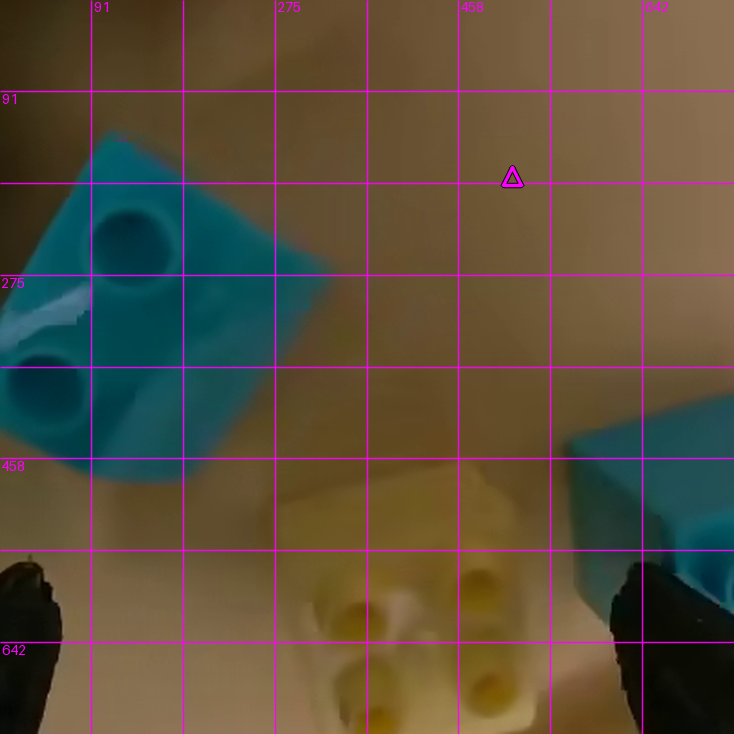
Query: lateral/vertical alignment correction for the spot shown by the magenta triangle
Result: right 1.1 inches, up 1.9 inches
